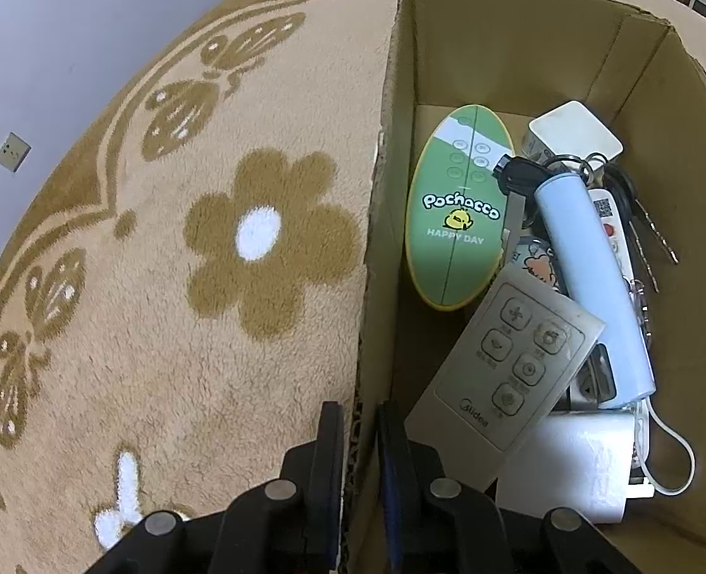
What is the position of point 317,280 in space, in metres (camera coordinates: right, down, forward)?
(-0.020, -0.004, 0.214)

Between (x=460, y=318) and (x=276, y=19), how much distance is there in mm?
337

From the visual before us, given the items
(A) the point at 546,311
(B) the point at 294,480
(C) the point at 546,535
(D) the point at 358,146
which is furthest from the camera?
(D) the point at 358,146

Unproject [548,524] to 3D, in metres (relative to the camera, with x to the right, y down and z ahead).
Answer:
(0.039, 0.047, 0.060)

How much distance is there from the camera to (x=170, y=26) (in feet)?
2.89

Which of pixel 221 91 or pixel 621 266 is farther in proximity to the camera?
pixel 221 91

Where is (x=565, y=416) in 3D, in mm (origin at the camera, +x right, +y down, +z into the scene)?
(91, 54, 142)

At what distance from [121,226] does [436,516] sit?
0.956 feet

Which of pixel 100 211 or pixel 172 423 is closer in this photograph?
pixel 172 423

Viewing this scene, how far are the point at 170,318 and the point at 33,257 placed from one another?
0.22 m

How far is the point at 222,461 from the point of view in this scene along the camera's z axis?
19.1cm

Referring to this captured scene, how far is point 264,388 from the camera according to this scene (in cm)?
20.0

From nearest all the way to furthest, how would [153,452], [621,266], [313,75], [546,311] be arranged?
1. [546,311]
2. [621,266]
3. [153,452]
4. [313,75]

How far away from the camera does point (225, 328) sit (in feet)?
0.70

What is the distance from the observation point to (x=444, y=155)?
20.4 cm

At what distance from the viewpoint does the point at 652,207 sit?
0.16 metres

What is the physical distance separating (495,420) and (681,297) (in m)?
0.11

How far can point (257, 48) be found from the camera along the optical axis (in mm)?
304

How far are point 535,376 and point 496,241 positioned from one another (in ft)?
0.22

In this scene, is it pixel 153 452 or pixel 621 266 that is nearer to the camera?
pixel 621 266

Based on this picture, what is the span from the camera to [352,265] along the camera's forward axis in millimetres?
213

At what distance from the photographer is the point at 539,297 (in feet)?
0.45

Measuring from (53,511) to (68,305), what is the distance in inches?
6.50
